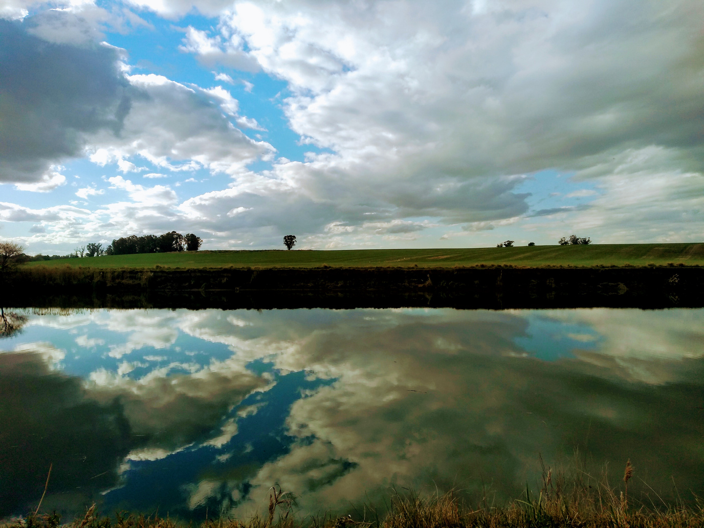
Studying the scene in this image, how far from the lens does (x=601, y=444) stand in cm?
530

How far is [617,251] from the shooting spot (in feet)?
187

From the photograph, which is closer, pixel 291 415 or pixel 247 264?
pixel 291 415

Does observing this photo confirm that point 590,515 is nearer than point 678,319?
Yes

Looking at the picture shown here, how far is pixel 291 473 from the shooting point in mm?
4715

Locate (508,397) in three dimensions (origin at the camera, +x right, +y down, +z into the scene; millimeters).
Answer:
(3054, 2605, 7164)

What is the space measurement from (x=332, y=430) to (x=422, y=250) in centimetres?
6671

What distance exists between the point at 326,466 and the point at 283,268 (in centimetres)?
3454

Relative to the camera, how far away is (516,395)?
23.8ft

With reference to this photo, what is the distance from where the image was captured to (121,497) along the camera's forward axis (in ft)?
14.0

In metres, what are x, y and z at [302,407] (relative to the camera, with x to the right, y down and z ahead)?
(-0.90, 2.65, 6.74)

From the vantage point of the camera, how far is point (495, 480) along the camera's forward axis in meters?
4.46

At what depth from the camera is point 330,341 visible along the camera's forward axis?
12.5 m

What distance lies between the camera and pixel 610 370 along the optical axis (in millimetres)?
8992

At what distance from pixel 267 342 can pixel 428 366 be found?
5780 mm

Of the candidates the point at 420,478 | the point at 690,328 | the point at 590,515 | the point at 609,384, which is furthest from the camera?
the point at 690,328

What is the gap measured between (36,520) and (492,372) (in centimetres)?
832

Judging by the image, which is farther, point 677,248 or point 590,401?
point 677,248

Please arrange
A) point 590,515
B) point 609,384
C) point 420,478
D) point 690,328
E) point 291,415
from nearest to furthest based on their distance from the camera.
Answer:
point 590,515 → point 420,478 → point 291,415 → point 609,384 → point 690,328

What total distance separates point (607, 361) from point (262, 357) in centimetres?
944

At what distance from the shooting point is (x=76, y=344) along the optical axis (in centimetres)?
1268

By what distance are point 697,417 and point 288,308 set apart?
738 inches

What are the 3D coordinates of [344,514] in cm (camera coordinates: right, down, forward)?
(-8, 271, 396)
